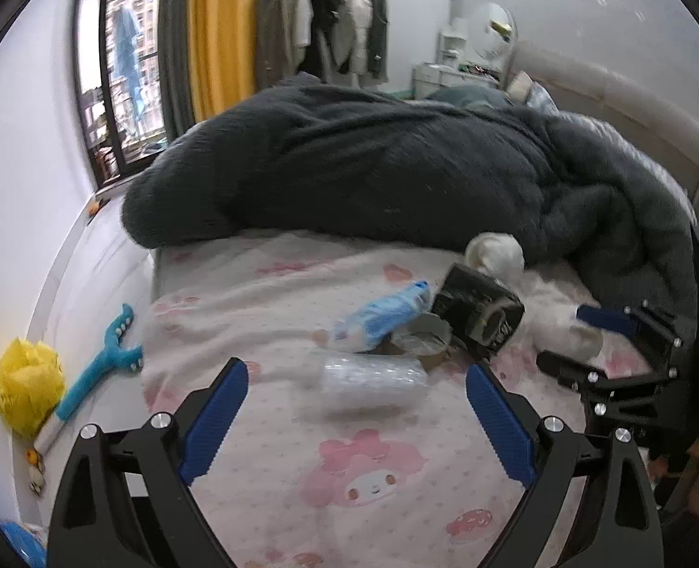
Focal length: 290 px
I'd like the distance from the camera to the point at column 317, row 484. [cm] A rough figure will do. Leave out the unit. 14
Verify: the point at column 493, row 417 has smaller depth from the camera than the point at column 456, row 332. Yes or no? yes
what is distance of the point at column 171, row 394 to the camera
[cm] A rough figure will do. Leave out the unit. 18
